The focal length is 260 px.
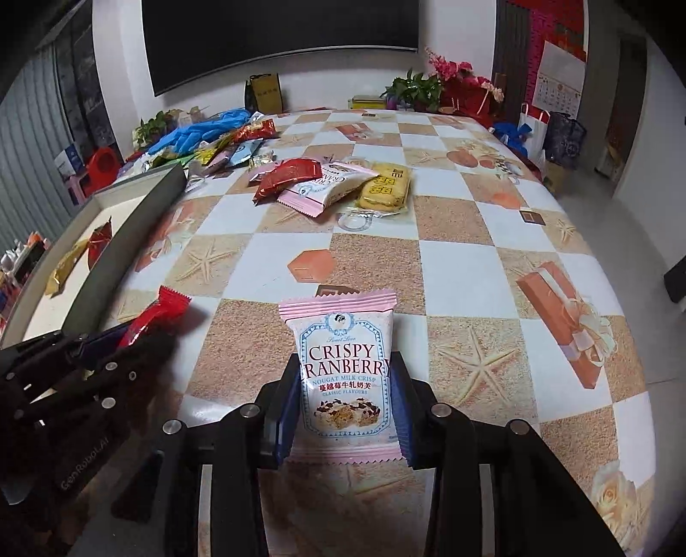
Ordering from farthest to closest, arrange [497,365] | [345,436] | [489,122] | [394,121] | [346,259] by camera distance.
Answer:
[489,122] → [394,121] → [346,259] → [497,365] → [345,436]

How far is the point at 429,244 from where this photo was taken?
0.180 metres

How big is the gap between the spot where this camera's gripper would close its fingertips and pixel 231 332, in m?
0.070

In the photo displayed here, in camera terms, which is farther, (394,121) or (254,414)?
(394,121)

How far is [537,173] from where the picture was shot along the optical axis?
801 mm

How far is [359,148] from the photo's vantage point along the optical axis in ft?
0.984

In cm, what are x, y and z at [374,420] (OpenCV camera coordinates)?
(1.2, 5.5, 10.1)

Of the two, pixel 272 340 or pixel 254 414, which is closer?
pixel 254 414

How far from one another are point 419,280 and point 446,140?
0.961 ft

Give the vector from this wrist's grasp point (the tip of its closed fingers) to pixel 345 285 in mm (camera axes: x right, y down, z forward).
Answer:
(-2, -40, 30)

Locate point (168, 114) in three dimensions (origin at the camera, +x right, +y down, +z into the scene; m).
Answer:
(-1.389, -1.377, 1.341)

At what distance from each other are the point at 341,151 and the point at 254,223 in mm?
164

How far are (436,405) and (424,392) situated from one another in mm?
12

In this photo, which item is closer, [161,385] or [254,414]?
[254,414]

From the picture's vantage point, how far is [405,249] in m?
0.178

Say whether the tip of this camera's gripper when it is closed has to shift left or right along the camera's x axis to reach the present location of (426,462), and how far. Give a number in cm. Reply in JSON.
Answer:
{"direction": "right", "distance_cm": 2.2}

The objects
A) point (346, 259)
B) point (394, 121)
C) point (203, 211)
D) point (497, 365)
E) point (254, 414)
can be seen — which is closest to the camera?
point (254, 414)

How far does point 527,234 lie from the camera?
185 mm

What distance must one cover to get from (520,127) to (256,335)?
5.310 ft

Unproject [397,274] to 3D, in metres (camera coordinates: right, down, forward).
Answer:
(0.031, -0.010, 0.163)

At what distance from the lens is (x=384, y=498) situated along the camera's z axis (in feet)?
0.277

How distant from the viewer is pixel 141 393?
111mm

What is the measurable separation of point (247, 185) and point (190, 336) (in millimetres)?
181

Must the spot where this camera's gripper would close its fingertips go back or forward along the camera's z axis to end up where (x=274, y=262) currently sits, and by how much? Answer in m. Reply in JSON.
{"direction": "forward", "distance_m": 0.045}

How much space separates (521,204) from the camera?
0.703 feet

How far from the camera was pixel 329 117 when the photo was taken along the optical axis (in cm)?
42.1

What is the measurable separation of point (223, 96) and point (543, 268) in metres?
2.072
